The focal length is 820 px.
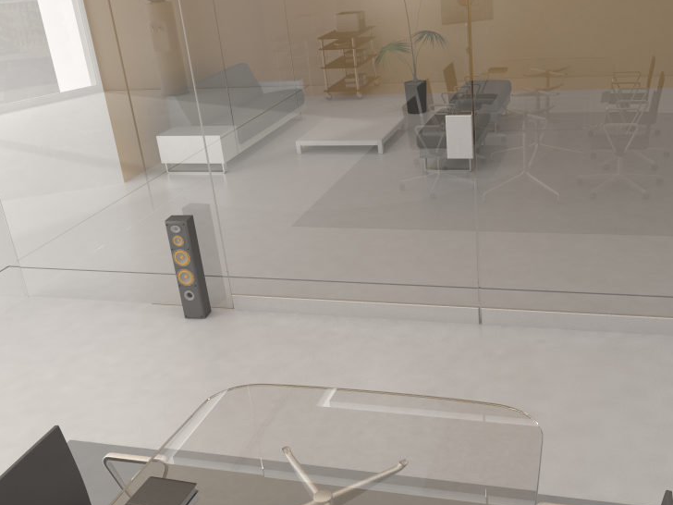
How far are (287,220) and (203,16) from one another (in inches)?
51.5

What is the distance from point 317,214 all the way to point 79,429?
6.17 ft

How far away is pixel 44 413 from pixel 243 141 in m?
1.97

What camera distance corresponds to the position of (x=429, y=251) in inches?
198

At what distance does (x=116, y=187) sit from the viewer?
5.61 meters

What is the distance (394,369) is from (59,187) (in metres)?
2.71

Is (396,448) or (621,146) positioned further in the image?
(621,146)

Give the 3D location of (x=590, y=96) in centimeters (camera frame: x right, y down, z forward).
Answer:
(135, -83, 435)

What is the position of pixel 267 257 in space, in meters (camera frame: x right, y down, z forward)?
(-0.45, 0.04, 5.42)

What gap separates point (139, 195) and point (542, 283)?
271 centimetres

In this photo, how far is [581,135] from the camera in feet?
14.6

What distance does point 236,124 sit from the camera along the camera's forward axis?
5.12 meters

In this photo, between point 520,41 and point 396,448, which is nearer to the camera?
point 396,448

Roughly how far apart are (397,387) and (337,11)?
6.93 feet

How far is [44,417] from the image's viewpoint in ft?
15.2

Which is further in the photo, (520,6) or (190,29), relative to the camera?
(190,29)

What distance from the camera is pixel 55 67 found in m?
5.40

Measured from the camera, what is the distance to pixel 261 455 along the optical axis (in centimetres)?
285

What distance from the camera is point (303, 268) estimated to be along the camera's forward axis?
5366 mm

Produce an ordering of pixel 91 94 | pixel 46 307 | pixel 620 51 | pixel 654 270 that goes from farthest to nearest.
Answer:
pixel 46 307
pixel 91 94
pixel 654 270
pixel 620 51

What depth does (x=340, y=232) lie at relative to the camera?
5.17 metres

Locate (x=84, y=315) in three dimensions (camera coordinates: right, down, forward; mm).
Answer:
(-1766, 448, 5852)

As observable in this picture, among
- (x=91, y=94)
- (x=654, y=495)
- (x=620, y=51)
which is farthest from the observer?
(x=91, y=94)
